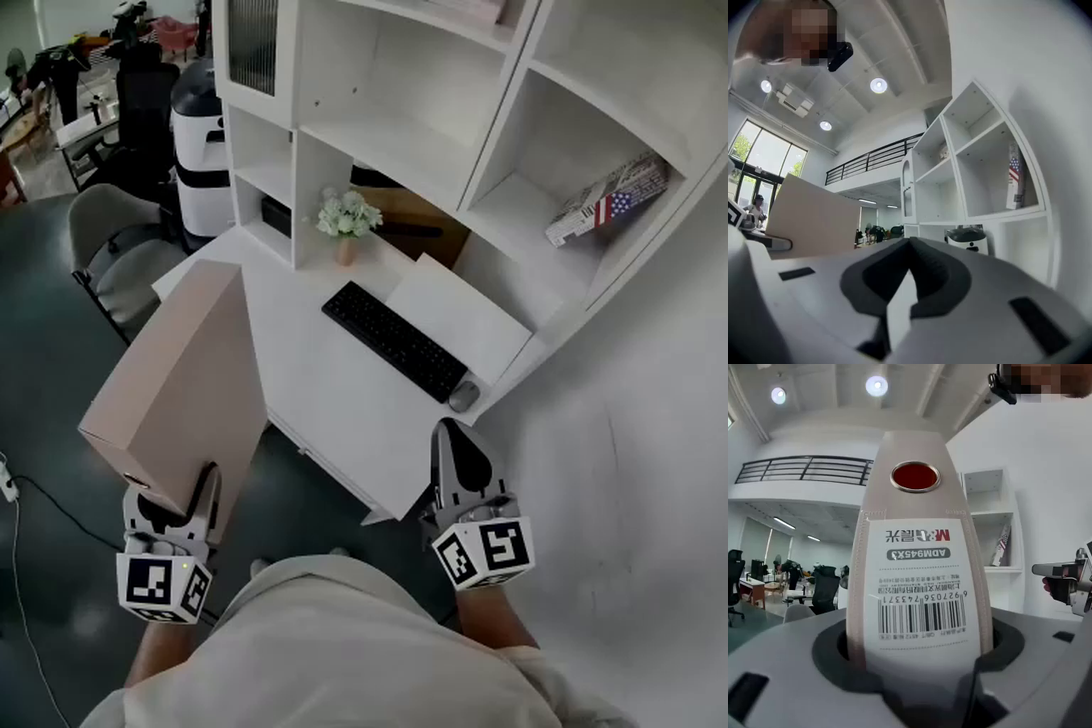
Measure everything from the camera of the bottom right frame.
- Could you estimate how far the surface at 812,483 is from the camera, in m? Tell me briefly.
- Roughly 2.14 meters from the viewpoint.
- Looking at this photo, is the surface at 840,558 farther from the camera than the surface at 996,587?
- yes
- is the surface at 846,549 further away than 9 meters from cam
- no
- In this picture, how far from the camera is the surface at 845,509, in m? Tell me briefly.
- About 2.54 meters.
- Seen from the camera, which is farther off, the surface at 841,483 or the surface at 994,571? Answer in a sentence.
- The surface at 841,483 is deeper.
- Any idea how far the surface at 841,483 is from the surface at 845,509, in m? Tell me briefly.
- Estimated: 0.57 meters.
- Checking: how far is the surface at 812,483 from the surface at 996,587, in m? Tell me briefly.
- ~3.53 meters
